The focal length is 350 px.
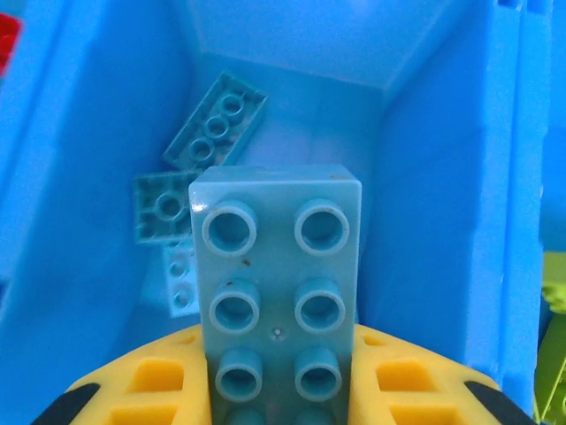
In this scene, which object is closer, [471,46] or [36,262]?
[36,262]

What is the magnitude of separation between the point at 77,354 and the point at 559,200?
0.955 feet

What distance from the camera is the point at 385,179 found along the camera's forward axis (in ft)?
0.66

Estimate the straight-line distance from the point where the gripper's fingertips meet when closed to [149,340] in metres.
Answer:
0.13

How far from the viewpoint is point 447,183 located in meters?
0.13

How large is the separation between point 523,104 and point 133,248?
0.18 meters

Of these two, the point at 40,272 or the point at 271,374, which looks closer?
the point at 271,374

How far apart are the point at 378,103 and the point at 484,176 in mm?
134

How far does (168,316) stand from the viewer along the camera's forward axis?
199 millimetres

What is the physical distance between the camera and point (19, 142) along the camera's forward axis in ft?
0.33

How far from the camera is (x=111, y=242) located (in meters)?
0.15

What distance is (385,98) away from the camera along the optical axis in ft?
0.74

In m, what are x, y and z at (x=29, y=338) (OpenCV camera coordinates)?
(-0.078, 0.039, 0.108)

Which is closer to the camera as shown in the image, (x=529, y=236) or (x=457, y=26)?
(x=529, y=236)

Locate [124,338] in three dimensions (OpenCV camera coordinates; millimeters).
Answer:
(-82, 67, 185)

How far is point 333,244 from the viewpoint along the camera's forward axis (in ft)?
0.21

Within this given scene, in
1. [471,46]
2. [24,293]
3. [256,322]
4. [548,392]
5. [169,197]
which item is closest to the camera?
[256,322]

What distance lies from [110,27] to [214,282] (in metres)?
0.10

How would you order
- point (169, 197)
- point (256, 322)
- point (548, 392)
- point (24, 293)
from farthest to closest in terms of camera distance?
point (548, 392) → point (169, 197) → point (24, 293) → point (256, 322)

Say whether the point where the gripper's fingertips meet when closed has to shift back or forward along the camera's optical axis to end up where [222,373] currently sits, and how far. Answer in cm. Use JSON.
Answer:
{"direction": "back", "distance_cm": 2.4}

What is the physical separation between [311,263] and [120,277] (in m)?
0.13

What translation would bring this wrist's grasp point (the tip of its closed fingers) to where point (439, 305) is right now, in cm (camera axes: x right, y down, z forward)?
(5.5, -0.4, 2.5)

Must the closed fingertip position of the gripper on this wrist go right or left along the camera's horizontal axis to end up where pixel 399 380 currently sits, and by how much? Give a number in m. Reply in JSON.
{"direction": "right", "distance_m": 0.022}

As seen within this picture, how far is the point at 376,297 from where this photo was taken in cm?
17.7

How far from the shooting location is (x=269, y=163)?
0.22 metres

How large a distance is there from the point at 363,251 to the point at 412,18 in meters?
0.13

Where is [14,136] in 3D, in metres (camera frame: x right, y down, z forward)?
(-0.078, -0.023, 0.101)
